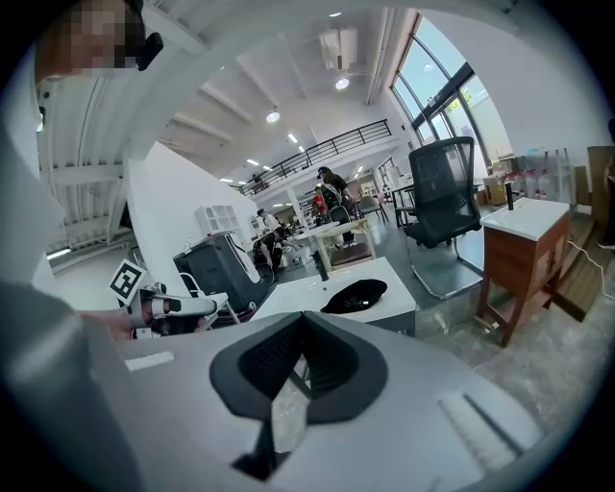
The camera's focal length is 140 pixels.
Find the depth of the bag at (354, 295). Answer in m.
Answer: 0.53 meters.
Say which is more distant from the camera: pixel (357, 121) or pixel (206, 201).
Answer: Pixel (357, 121).
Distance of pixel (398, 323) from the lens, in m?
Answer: 0.42 meters.
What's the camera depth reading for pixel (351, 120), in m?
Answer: 5.27 meters.
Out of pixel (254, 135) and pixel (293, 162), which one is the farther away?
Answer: Pixel (293, 162).
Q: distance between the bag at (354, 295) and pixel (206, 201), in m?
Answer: 4.12 meters.
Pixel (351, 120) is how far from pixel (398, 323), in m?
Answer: 7.72 meters.
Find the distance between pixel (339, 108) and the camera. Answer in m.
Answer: 4.88 meters.
